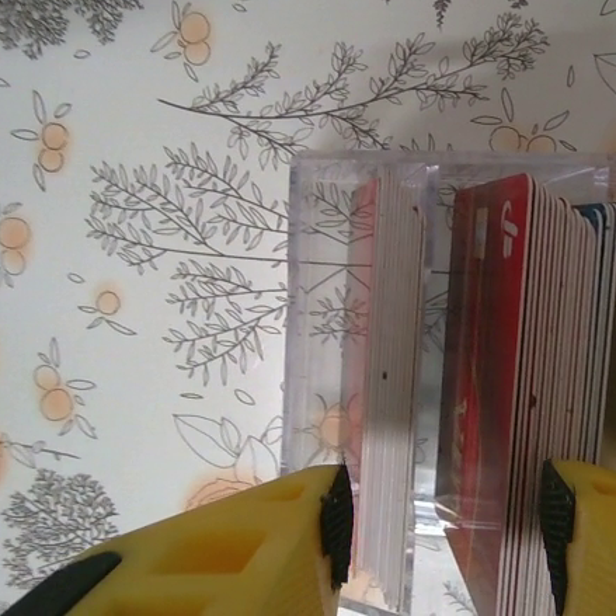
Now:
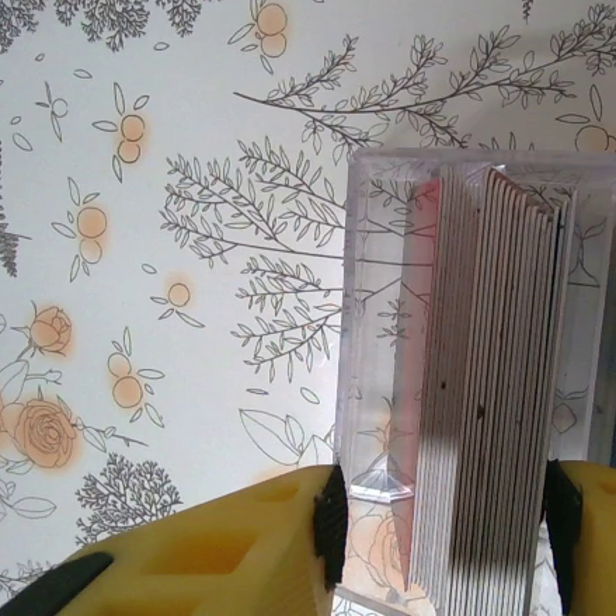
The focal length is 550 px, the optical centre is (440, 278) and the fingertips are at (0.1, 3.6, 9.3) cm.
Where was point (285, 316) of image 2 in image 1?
[217, 319]
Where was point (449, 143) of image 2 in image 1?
[372, 146]
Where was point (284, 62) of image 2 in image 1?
[208, 69]
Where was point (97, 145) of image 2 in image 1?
[17, 154]
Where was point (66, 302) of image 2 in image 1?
out of view
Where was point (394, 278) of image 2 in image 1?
[323, 277]
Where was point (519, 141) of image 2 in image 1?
[438, 142]
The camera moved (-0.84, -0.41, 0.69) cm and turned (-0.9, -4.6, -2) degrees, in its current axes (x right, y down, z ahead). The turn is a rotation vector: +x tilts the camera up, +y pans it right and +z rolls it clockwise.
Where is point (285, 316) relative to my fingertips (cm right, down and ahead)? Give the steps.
Same point in image 1: (217, 319)
Lens distortion: small
Corrected for the turn = (217, 319) rotated by (0.9, 4.6, 2) degrees = (266, 302)
Shift in x = 266 - 285 = -19 px
Pixels from centre = 266 - 440 = -174 px
Depth = (focal length × move right - pixels from centre × move ahead) / shift = (550 × (-0.84) - (-174) × 0.69) / (-19) = (-462 - (-120.06)) / (-19) = -341.94 / (-19) = 18.0 cm
Right of the camera = (x - centre x) × depth / focal length = (285 - 440) × 18.0 / 550 = -5.1 cm
Down from the camera = (y - centre y) × depth / focal length = (316 - 278) × 18.0 / 550 = 1.2 cm
From the fingertips = (right, down, depth) - fingertips = (-5.1, 1.2, 18.0) - (0.1, 3.6, 9.3) = (-5.2, -2.4, 8.7) cm
If I closed now, would that point be between the fingertips? no
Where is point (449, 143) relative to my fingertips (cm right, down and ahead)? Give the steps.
Same point in image 1: (372, 146)
Lens distortion: small
Corrected for the turn = (372, 146) rotated by (0.9, 4.6, 2) degrees = (421, 136)
Shift in x = 421 - 449 = -28 px
Pixels from centre = 421 - 440 = -19 px
Depth = (focal length × move right - pixels from centre × move ahead) / shift = (550 × (-0.84) - (-19) × 0.69) / (-28) = (-462 - (-13.11)) / (-28) = -448.89 / (-28) = 16.0 cm
Right of the camera = (x - centre x) × depth / focal length = (449 - 440) × 16.0 / 550 = 0.3 cm
Down from the camera = (y - centre y) × depth / focal length = (143 - 278) × 16.0 / 550 = -3.9 cm
From the fingertips = (right, down, depth) - fingertips = (0.3, -3.9, 16.0) - (0.1, 3.6, 9.3) = (0.2, -7.5, 6.7) cm
If I closed now, would that point be between the fingertips? no
